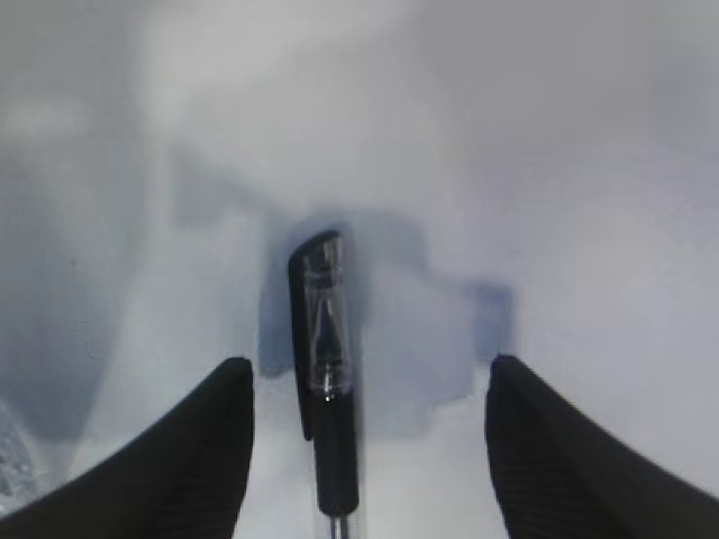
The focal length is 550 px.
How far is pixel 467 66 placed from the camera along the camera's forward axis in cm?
11.6

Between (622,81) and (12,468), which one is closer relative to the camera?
(622,81)

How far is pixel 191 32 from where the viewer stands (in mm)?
115

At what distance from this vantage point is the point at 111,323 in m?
0.13

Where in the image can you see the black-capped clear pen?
(326,371)

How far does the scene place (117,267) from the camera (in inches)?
4.97

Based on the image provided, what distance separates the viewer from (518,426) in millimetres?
98

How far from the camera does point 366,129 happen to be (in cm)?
11.9

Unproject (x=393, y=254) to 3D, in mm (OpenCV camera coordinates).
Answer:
(8, 1, 125)

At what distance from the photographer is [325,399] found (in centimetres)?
12.6

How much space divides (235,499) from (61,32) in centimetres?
10.1

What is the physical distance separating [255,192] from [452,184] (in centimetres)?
4.3

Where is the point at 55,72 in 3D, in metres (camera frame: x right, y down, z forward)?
(-0.064, -0.038, 0.117)

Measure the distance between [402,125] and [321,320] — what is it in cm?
4.6

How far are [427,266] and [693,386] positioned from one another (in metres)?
0.07

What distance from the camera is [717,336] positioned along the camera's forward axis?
5.10 inches
